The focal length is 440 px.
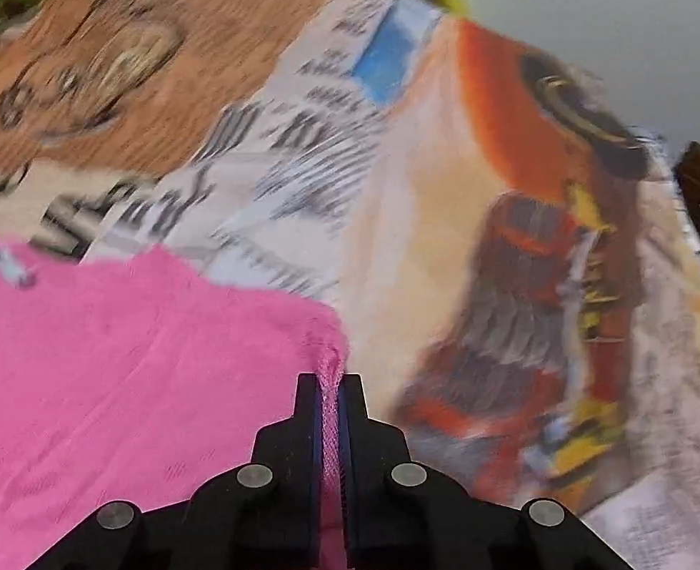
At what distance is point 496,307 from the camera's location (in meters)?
0.17

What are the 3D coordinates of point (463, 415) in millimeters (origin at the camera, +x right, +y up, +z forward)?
(38, -44, 141)

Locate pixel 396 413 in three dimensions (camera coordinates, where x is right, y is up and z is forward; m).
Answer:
(0.016, -0.042, 0.141)

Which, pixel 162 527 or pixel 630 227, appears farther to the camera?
pixel 630 227

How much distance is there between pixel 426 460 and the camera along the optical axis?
13.2 cm

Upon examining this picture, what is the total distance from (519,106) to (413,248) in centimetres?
24.7

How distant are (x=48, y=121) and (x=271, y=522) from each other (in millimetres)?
429

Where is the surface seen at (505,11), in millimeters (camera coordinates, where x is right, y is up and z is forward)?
(416, 706, 942)

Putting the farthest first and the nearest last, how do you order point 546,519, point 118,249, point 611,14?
point 611,14
point 118,249
point 546,519

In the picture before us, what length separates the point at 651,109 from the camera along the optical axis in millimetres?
970

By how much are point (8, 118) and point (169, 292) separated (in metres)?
0.35

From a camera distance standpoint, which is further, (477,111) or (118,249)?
(477,111)

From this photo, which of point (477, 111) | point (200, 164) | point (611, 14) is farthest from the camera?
point (611, 14)

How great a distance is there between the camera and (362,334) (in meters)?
0.15

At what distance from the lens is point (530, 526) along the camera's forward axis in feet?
0.20

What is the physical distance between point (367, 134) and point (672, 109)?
3.963ft

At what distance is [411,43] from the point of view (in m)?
0.38

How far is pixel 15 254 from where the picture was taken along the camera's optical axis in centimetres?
17.1

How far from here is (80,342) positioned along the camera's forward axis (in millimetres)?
140

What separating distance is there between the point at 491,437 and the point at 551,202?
0.21 metres

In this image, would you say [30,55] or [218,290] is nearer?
[218,290]

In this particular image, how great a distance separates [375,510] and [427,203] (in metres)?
0.17

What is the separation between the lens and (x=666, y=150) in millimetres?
391
